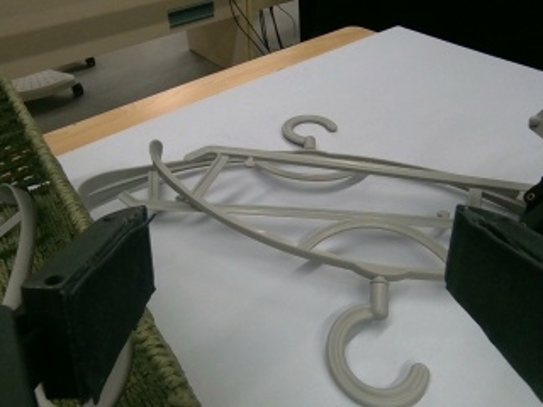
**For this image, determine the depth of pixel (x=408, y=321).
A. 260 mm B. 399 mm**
A

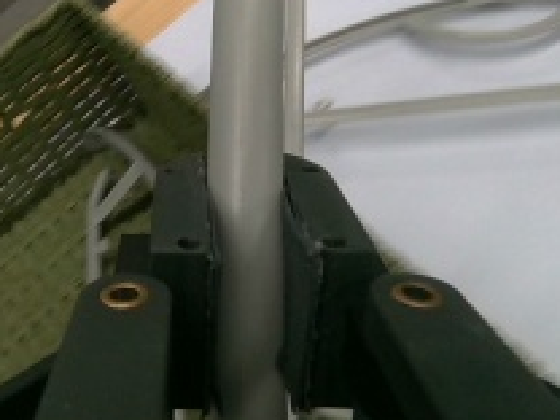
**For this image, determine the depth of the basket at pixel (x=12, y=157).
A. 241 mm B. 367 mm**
B

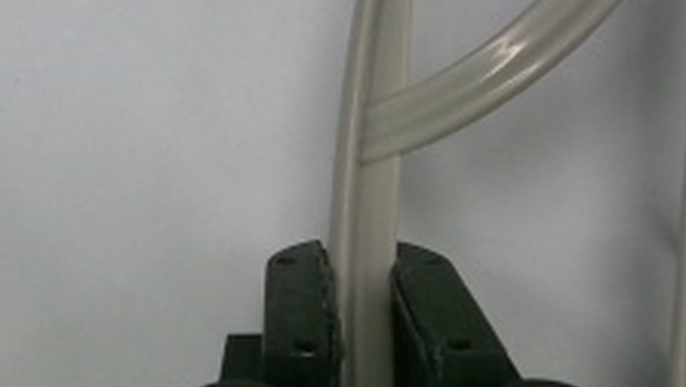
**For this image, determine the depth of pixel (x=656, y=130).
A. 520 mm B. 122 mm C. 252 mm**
B

